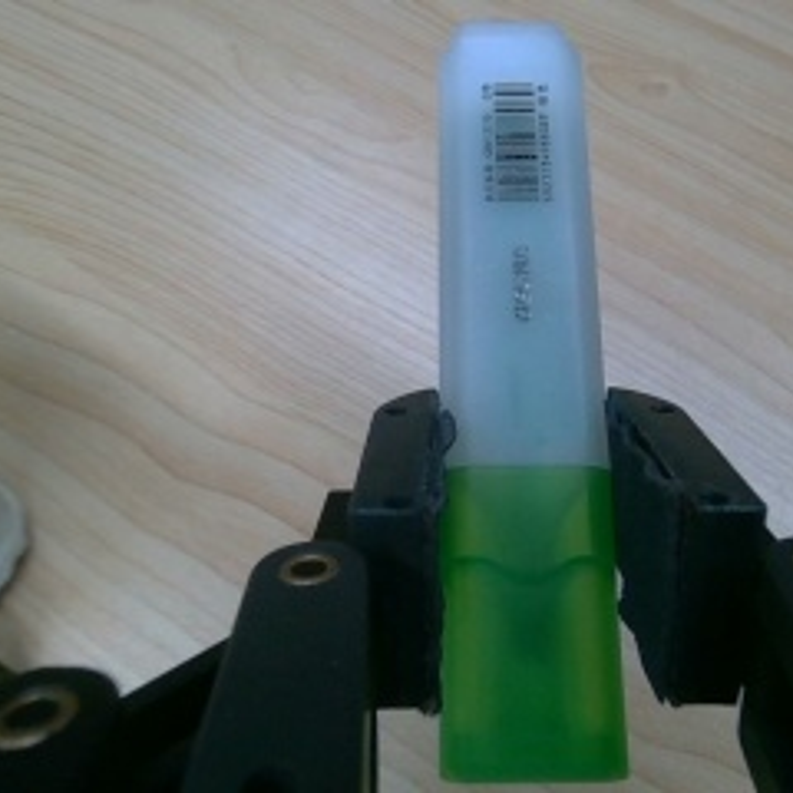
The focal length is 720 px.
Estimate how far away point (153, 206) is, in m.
0.224
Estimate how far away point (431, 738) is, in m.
0.162
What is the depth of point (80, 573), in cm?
18.0
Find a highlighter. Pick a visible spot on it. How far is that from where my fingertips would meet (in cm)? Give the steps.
Where the fingertips would meet: at (518, 438), depth ≈ 11.2 cm
Highlighter: at (523, 398), depth ≈ 8.9 cm
Forward = object depth − fingertip depth = 8.9 − 11.2 = -2.3 cm
Right of the fingertips ≈ -0.1 cm
Down from the fingertips ≈ -0.6 cm
Straight-line distance = √(forward² + right² + down²) = √((-2.3)² + (-0.1)² + (-0.6)²) = 2.4 cm
